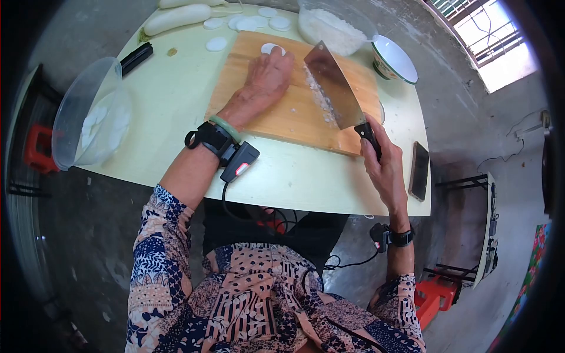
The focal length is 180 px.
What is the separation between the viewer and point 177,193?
22.7 cm

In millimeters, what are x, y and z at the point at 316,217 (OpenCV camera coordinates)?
(120, 150, 588)

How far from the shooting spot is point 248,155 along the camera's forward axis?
0.913ft

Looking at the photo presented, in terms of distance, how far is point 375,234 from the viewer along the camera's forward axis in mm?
310

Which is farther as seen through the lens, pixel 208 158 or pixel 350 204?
pixel 350 204

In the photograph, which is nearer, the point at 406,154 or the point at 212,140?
the point at 212,140

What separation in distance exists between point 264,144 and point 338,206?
18.4 cm

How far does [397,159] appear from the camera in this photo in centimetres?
25.2

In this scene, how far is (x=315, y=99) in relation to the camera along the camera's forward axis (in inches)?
13.56

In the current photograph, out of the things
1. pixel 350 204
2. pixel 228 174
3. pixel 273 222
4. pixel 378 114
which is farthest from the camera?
pixel 273 222

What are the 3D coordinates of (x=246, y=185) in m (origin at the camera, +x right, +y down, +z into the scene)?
(-0.059, 0.021, 0.309)

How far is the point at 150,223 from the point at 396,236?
421mm

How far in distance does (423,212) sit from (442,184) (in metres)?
2.088

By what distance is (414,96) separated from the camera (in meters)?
0.481

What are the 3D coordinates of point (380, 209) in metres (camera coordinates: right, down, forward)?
(0.228, 0.083, 0.365)

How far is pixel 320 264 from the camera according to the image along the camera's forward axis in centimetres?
46.8

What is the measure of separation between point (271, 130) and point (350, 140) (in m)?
0.162

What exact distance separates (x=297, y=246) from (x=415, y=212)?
350 mm

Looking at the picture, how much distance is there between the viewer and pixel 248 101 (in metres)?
0.256

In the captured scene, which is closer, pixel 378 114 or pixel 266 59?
pixel 266 59

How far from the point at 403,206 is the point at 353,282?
1126mm

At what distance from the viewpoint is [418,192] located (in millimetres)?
459

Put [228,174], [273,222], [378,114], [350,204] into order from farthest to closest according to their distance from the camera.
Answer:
[273,222], [378,114], [350,204], [228,174]
